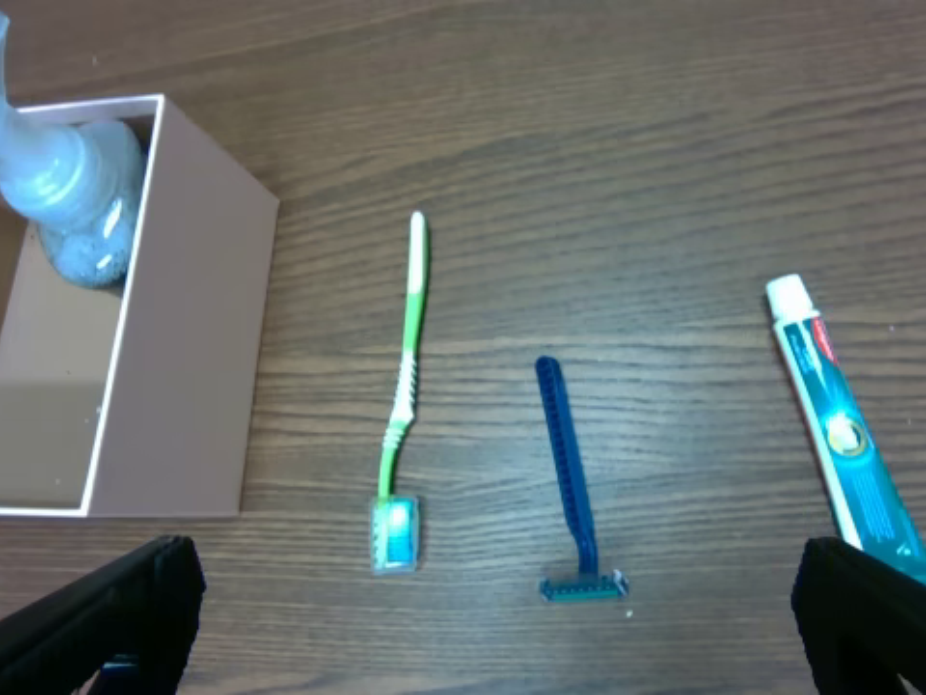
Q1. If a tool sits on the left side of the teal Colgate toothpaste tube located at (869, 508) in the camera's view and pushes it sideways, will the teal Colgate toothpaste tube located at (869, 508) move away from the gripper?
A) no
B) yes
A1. B

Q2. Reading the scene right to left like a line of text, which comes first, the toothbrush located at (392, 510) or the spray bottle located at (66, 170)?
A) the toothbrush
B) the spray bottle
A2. A

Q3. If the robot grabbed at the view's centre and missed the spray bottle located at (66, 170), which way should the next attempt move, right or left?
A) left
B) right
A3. A

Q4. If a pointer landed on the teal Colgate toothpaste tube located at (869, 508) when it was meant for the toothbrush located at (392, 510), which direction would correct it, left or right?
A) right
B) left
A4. B

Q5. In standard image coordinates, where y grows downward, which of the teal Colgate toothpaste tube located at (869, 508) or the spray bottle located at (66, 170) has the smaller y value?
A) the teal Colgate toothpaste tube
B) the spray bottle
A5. B

